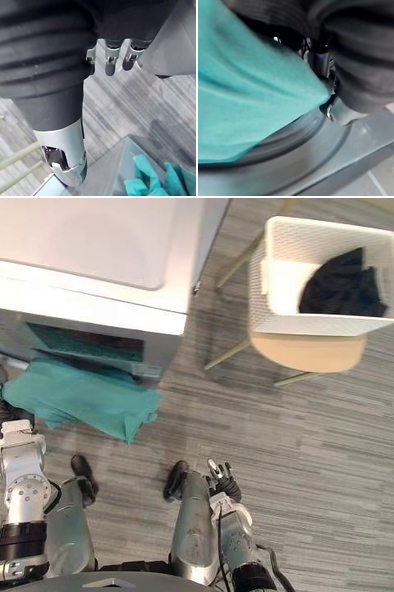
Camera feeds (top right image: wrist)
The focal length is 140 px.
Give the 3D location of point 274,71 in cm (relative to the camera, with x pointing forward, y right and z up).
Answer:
(6.4, -1.0, 1.2)

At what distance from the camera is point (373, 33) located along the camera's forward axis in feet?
0.120

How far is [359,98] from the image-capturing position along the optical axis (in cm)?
6.3

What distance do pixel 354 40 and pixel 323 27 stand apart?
0.012 meters

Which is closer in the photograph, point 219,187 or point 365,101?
point 365,101

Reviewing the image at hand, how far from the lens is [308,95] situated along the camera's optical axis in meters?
0.077

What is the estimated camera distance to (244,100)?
68 millimetres

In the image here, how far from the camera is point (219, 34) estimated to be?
2.16 inches

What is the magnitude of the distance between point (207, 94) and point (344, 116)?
0.070 m

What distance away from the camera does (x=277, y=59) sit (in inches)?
2.51

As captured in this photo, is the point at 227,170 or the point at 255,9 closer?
the point at 255,9

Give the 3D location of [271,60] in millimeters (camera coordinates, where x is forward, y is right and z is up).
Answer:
(63, -10, 16)

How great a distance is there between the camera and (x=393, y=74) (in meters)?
0.045

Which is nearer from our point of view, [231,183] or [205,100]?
[205,100]

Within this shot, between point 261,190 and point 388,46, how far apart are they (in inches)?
4.19

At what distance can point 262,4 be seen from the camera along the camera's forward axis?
4.9 cm

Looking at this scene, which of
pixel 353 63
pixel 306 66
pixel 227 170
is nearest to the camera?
pixel 353 63

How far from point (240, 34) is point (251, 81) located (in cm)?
1.9

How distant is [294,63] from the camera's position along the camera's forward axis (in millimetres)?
68

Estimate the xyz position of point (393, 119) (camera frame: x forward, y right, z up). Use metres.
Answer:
(0.217, 0.157, -0.034)

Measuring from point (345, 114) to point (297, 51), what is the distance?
55 millimetres

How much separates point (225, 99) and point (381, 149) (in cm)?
18.0

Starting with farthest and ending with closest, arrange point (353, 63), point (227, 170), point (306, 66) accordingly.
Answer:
1. point (227, 170)
2. point (306, 66)
3. point (353, 63)
